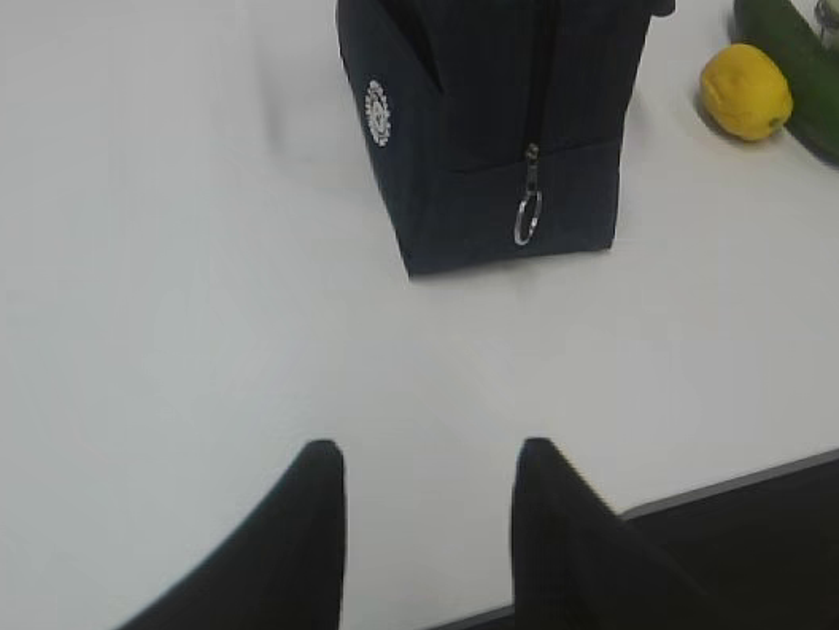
Question: For a two-finger grasp, how wide is the lemon at pixel (746,89)?
Answer: Roughly 0.061 metres.

Question: Checking: how far is the lemon at pixel (746,89) from the bag at pixel (493,91)?
Answer: Straight line: 0.223 metres.

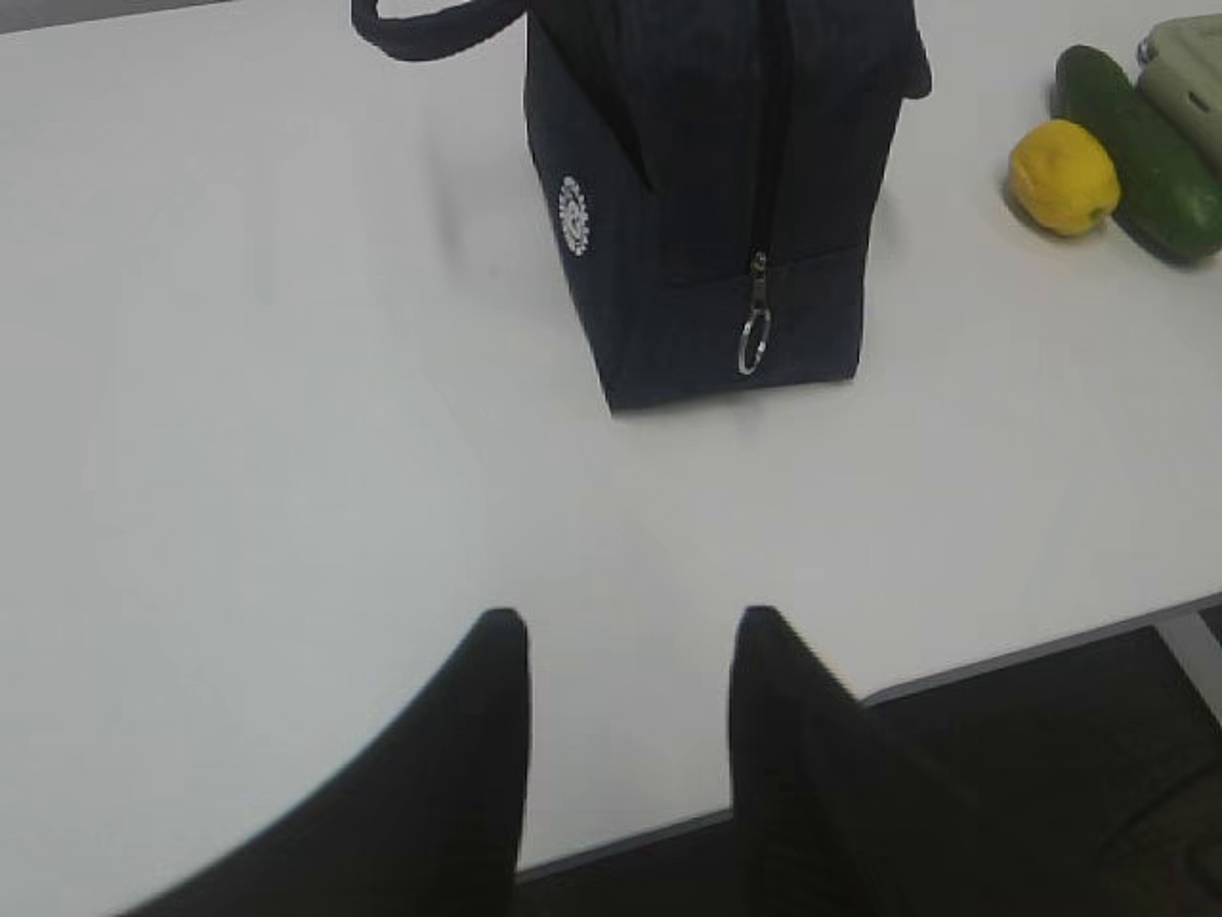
Question: Checking: how far is the lemon at pixel (1064,176) from the bag at pixel (707,191)?
Answer: Straight line: 0.244 metres.

